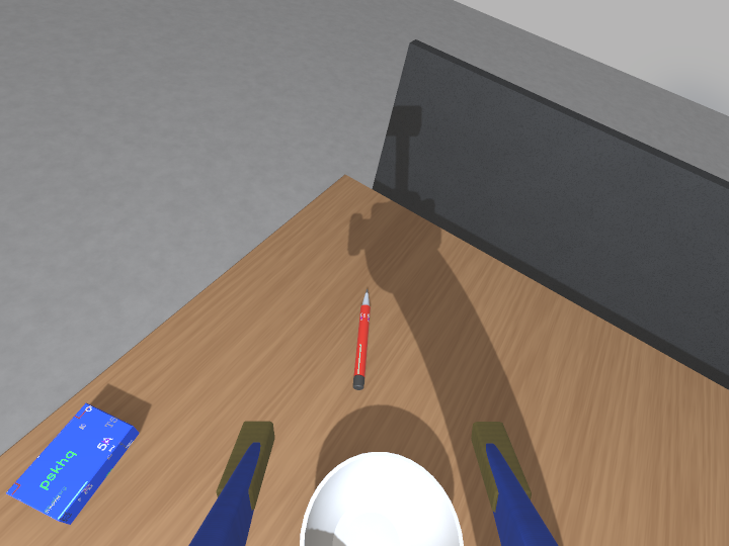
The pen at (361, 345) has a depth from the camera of 40.5 cm.
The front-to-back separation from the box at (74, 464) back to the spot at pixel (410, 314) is 16.3 cm.
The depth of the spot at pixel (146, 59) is 230.0 cm.
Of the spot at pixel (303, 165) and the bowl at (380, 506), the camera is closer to the bowl at (380, 506).
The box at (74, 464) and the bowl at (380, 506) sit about 23.3 cm from each other.
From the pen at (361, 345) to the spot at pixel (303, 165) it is 170.7 cm.
